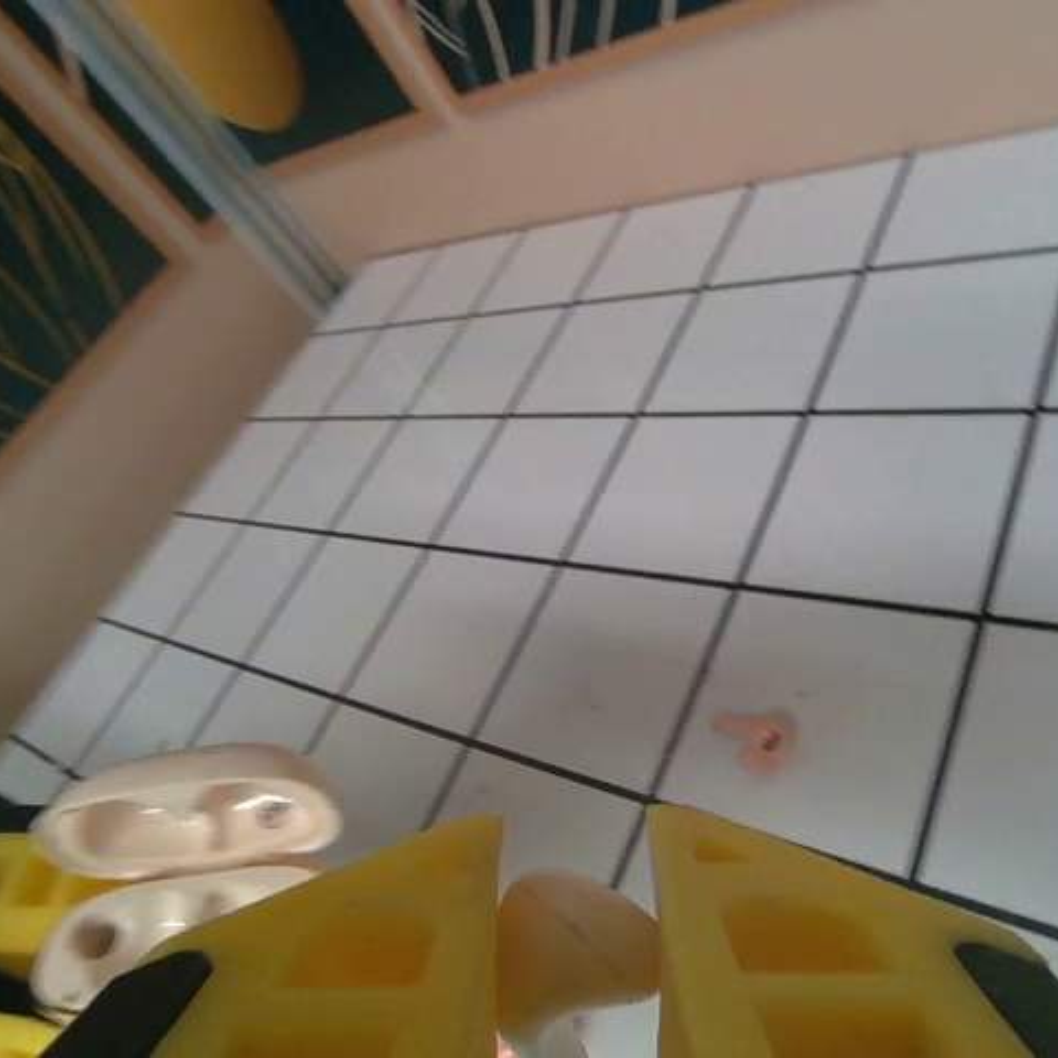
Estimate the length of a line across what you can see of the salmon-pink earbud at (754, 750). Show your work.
Actual span ≈ 2.2 cm
Endpoints: (754, 713), (754, 772)
Apparent span = 772 - 713 = 59 px
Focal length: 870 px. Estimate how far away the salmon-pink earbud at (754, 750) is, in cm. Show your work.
Distance from the camera = focal length · actual span / apparent span = 870 · 2.2 / 59 = 32.4 cm
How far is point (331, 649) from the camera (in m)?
0.50
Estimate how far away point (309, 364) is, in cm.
74.8
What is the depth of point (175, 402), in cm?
77.2
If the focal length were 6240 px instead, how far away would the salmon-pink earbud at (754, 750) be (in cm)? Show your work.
Distance from the camera = focal length · actual span / apparent span = 6240 · 2.2 / 59 = 232.7 cm
